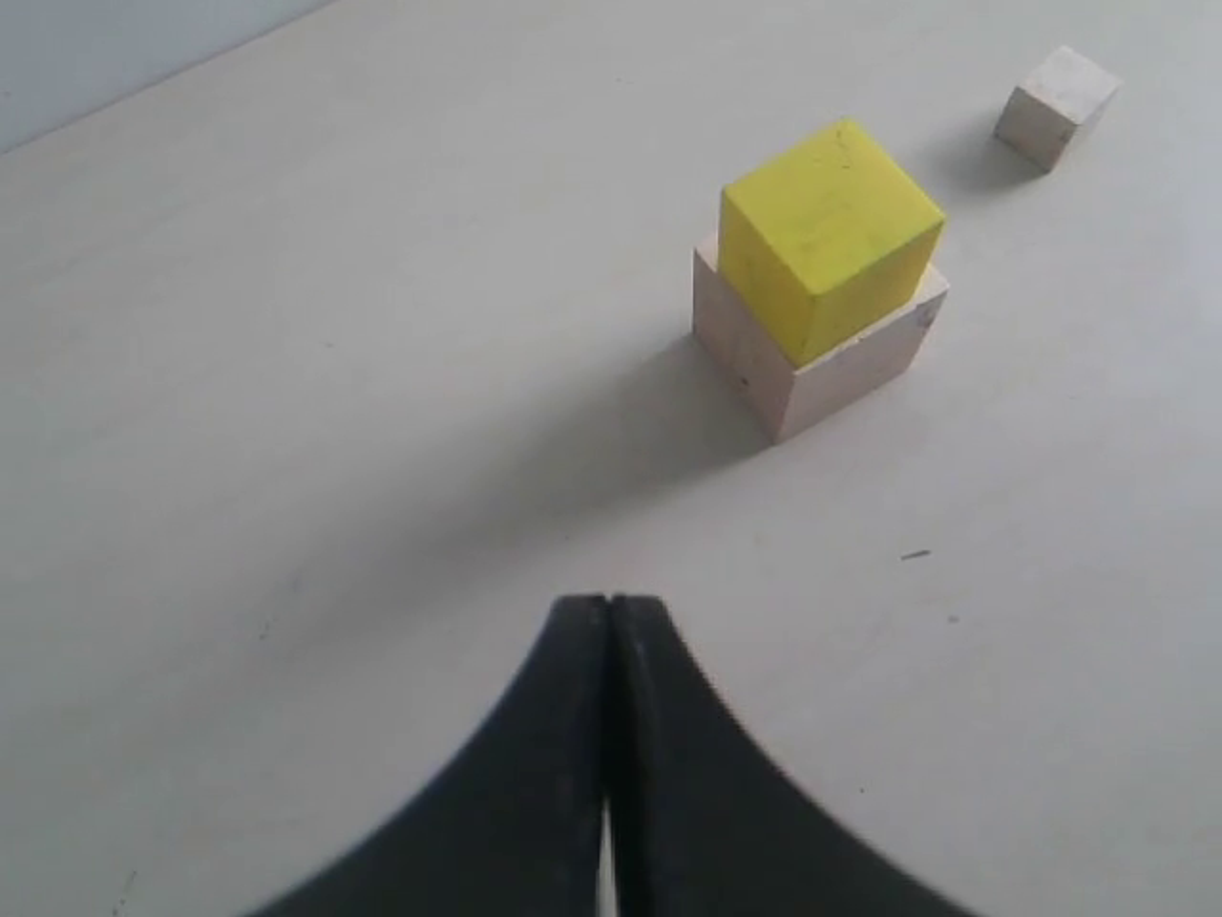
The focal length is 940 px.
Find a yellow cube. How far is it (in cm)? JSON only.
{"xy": [829, 230], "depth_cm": 35.1}
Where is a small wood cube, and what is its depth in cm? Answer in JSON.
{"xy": [791, 400], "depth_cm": 41.9}
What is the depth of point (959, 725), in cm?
40.8
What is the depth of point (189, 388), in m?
0.50
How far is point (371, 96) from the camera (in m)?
0.57
